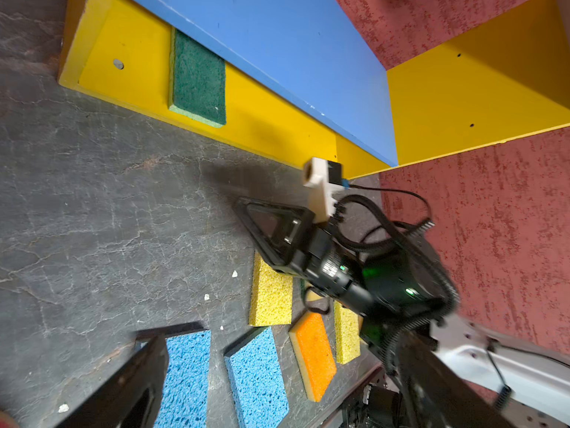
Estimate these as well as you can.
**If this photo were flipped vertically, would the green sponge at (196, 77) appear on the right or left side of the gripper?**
left

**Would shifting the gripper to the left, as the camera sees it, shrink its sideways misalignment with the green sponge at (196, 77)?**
yes

